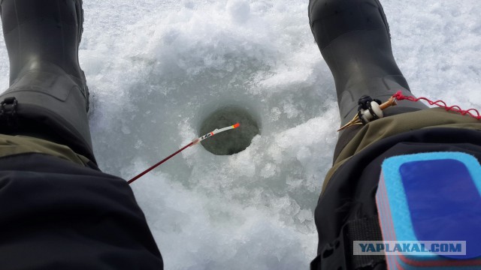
Prompt: Please compute the straight-line distance between the short ice fishing rod at (183, 148) and the fishing hole in ice at (231, 136).
[1] 53 cm
[2] 27 cm
[3] 7 cm
[4] 13 cm
Response: 4

Prompt: Next: depth of the spot at pixel (202, 100) minus depth of the black plastic clip at (368, 107).
[1] 11 cm
[2] 5 cm
[3] 22 cm
[4] 44 cm
Response: 3

Prompt: What's the camera's distance to the fishing hole in ice?
[1] 412 cm
[2] 97 cm
[3] 200 cm
Response: 2

